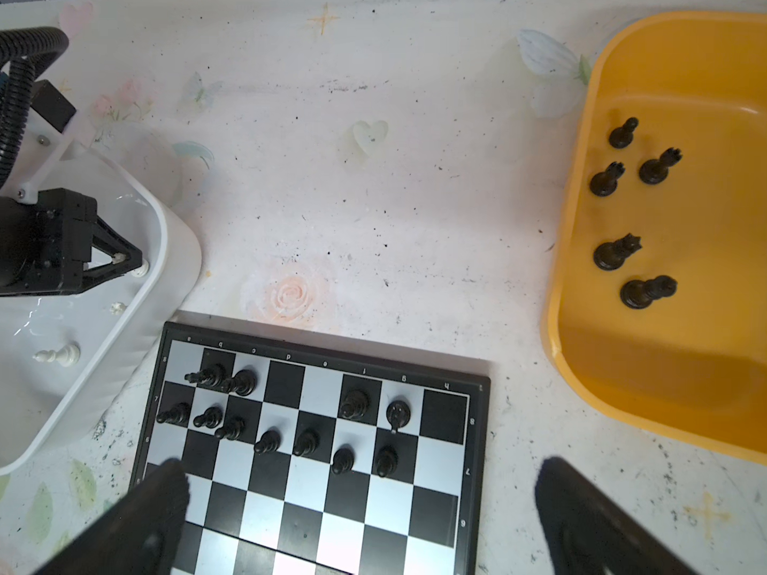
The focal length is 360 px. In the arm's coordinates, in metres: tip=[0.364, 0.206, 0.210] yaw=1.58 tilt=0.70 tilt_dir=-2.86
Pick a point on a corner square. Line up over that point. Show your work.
Corner square: pixel (434, 506)
Going straight down, the gripper lands at: (414, 394)
Offset right in the picture ≈ 0.011 m
Offset up in the picture ≈ -0.071 m
Picture right, in the arm's axes = (cos(yaw), sin(yaw)) = (cos(1.58), sin(1.58)) = (-0.009, 1.000)
Picture up, in the arm's axes = (-sin(yaw), cos(yaw)) = (-1.000, -0.009)
Move = offset right × picture right + offset up × picture up = 0.011 × (-0.009, 1.000) + (-0.071) × (-1.000, -0.009) = (0.071, 0.012) m
New position = tip + move = (0.364, 0.206) + (0.071, 0.012) = (0.435, 0.218) m
Length of the move = √(0.071² + 0.012²) = 0.072 m
Lined up before the move (within 0.02 m)? 0.072 ≥ 0.02, so no
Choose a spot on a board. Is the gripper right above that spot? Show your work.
Board: pixel (277, 518)
Going straight down, the gripper lands at: (414, 394)
Offset right in the picture ≈ -0.107 m
Offset up in the picture ≈ -0.086 m
Picture right, in the arm's axes = (cos(yaw), sin(yaw)) = (cos(1.58), sin(1.58)) = (-0.009, 1.000)
Picture up, in the arm's axes = (-sin(yaw), cos(yaw)) = (-1.000, -0.009)
Move = offset right × picture right + offset up × picture up = -0.107 × (-0.009, 1.000) + (-0.086) × (-1.000, -0.009) = (0.087, -0.106) m
New position = tip + move = (0.364, 0.206) + (0.087, -0.106) = (0.451, 0.100) m
Length of the move = √(0.087² + (-0.106)²) = 0.137 m
Lined up (within 0.02 m)? 0.137 ≥ 0.02, so no
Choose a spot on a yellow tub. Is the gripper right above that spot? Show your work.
Yellow tub: pixel (744, 368)
Going straight down, the gripper lands at: (414, 394)
Offset right in the picture ≈ 0.221 m
Offset up in the picture ≈ 0.018 m
Picture right, in the arm's axes = (cos(yaw), sin(yaw)) = (cos(1.58), sin(1.58)) = (-0.009, 1.000)
Picture up, in the arm's axes = (-sin(yaw), cos(yaw)) = (-1.000, -0.009)
Move = offset right × picture right + offset up × picture up = 0.221 × (-0.009, 1.000) + 0.018 × (-1.000, -0.009) = (-0.020, 0.221) m
New position = tip + move = (0.364, 0.206) + (-0.020, 0.221) = (0.344, 0.427) m
Length of the move = √((-0.020)² + 0.221²) = 0.222 m
Lined up (within 0.02 m)? 0.222 ≥ 0.02, so no
